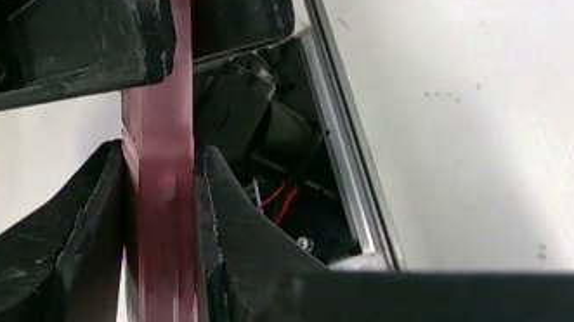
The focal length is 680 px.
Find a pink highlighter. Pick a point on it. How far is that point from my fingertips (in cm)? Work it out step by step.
Where the fingertips would meet: at (160, 158), depth ≈ 14.9 cm
Pink highlighter: at (158, 115), depth ≈ 12.1 cm
Ahead = object depth - fingertip depth = 12.1 - 14.9 = -2.8 cm
Right of the fingertips ≈ 0.1 cm
Down from the fingertips ≈ -1.1 cm
Straight-line distance = √(ahead² + right² + down²) = √((-2.8)² + 0.1² + (-1.1)²) = 3.0 cm
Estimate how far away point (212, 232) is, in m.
0.09
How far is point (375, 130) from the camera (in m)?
0.51
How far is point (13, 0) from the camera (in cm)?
14.4
